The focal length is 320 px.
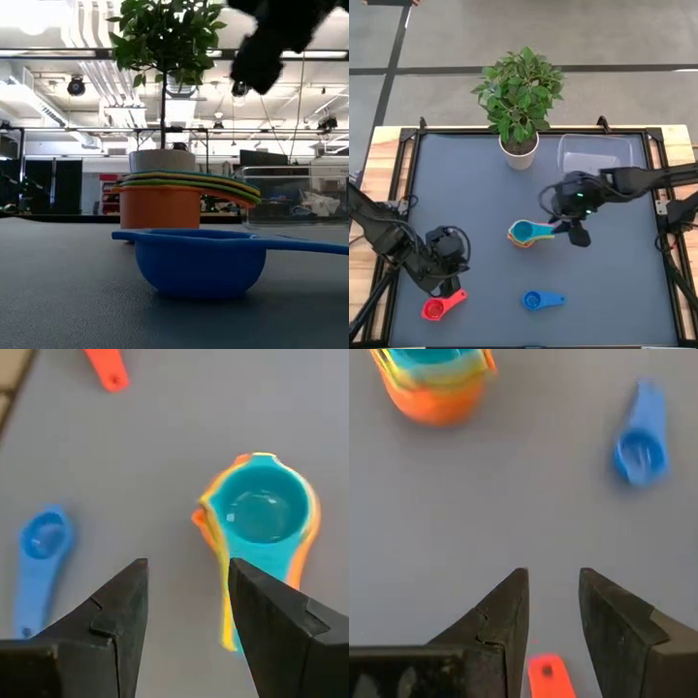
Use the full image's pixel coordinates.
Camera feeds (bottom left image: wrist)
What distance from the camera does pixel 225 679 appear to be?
0.26 meters

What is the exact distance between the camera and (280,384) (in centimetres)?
37.3

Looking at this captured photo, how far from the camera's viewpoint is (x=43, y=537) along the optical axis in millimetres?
336

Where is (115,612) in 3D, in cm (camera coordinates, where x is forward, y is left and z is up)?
(6.8, 1.3, -1.9)

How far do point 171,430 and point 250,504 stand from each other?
0.17m

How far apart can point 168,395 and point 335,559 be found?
27.6 cm

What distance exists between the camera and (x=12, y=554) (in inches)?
14.09

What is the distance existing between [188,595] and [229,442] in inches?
6.80

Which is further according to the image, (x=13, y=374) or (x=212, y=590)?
(x=13, y=374)

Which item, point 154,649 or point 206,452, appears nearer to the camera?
point 154,649

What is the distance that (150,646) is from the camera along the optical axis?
28.7 centimetres

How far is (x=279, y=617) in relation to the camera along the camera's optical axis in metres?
0.07

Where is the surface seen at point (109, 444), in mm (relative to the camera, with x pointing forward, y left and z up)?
(391, 82, 98)

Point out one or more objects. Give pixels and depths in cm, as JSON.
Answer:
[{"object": "teal cup", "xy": [259, 512], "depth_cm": 25.7}]

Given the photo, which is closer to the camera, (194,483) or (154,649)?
(154,649)

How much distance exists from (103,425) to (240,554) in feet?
0.89

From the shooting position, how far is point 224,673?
266 millimetres

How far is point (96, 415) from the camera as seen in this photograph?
0.42m
